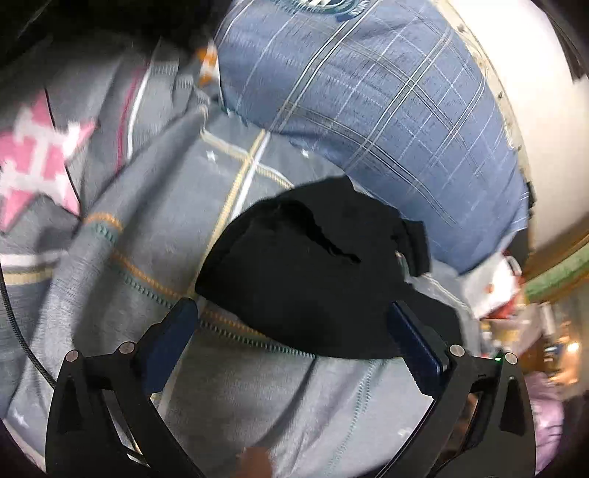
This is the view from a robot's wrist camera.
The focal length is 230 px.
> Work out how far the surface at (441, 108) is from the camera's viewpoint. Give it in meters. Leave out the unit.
0.329
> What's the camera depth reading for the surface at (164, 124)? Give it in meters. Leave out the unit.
0.173
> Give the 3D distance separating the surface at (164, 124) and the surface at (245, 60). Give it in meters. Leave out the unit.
0.196
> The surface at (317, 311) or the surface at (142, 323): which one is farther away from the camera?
surface at (317, 311)
